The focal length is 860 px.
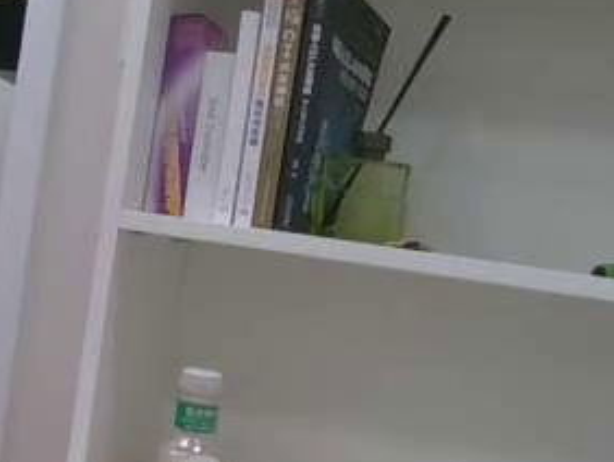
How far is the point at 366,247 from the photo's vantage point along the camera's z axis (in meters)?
0.76

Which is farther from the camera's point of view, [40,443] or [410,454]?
[40,443]

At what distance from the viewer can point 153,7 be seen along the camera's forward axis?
811mm

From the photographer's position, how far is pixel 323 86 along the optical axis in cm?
84.5

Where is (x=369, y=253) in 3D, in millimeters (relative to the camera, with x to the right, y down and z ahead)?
(52, 21, 757)

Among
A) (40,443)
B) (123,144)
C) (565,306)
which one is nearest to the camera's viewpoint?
(123,144)

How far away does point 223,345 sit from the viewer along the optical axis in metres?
1.01

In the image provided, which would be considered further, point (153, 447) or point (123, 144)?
point (153, 447)

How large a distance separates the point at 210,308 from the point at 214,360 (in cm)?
6.3

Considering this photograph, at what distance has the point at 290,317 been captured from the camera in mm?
1005

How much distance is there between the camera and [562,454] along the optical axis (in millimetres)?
955

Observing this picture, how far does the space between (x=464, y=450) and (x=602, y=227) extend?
0.28 m

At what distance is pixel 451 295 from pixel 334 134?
23.3cm

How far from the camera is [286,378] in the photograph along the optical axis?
39.41 inches

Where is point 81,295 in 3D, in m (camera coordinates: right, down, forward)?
(-0.283, 0.081, 1.051)

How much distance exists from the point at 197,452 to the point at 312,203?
0.27 m

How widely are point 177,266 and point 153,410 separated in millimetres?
171

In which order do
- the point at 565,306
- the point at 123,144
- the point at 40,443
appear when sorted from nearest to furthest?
the point at 123,144 → the point at 565,306 → the point at 40,443

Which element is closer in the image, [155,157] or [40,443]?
[155,157]

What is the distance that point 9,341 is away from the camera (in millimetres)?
1055

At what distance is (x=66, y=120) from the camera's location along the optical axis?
1.07m

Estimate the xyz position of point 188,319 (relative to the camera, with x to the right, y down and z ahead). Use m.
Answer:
(-0.144, 0.107, 1.021)

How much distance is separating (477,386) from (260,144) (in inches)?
14.74
